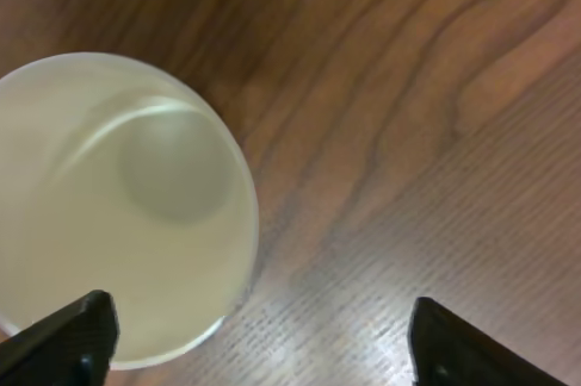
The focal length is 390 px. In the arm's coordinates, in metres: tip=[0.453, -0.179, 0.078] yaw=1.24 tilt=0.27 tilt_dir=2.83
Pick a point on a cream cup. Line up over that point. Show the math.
Cream cup: pixel (100, 205)
Where the gripper would land: (259, 231)
Gap right in the image: about -0.071 m
Gap up in the image: about 0.013 m
Image right, in the arm's axes = (cos(yaw), sin(yaw)) = (cos(1.24), sin(1.24)) = (0.325, 0.946)
Image up, in the arm's axes = (-sin(yaw), cos(yaw)) = (-0.946, 0.325)
Move = gap right * image right + gap up * image up = -0.071 * (0.325, 0.946) + 0.013 * (-0.946, 0.325) = (-0.035, -0.063) m
Goal = tip + move = (0.453, -0.179) + (-0.035, -0.063) = (0.418, -0.242) m
Length of the move = sqrt((-0.035)^2 + (-0.063)^2) = 0.072 m
Lined up before moving (within 0.02 m)? 0.072 >= 0.02, so no
